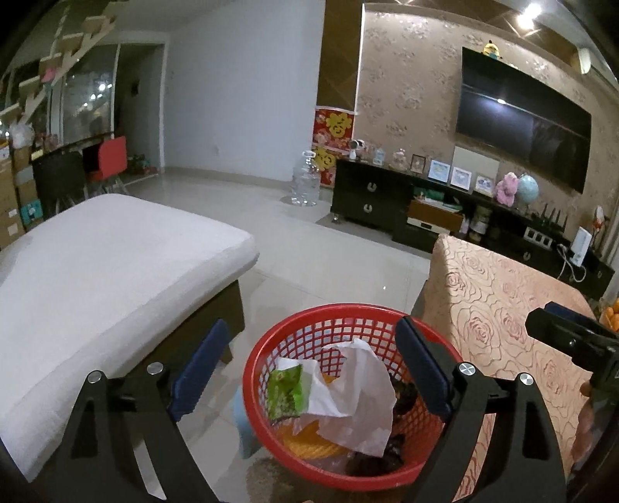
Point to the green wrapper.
(287,392)
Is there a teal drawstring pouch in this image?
No
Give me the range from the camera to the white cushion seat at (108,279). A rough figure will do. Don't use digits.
Two hundred ninety-six millimetres
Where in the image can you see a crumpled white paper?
(356,394)
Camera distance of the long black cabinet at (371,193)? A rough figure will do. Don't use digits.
One thousand four hundred sixteen millimetres
